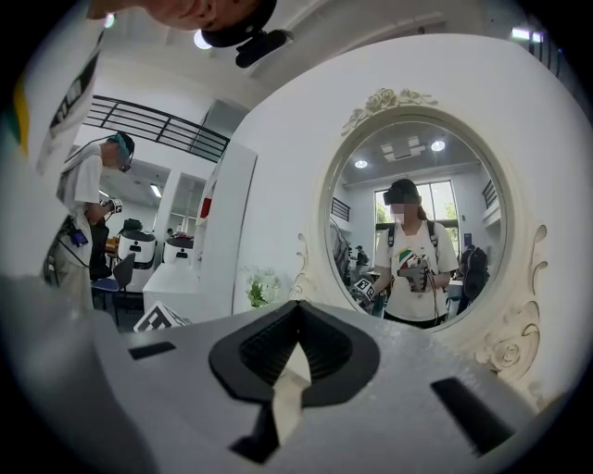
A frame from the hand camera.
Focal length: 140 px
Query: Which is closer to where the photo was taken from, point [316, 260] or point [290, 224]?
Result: point [316, 260]
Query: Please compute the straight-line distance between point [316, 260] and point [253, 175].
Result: about 0.926 m
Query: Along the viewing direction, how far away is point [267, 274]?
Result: about 0.464 m
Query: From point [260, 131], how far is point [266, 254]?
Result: about 1.253 m
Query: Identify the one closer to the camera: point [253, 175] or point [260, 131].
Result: point [253, 175]
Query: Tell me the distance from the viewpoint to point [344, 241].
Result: about 0.390 m
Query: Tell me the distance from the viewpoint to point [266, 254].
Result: about 0.654 m
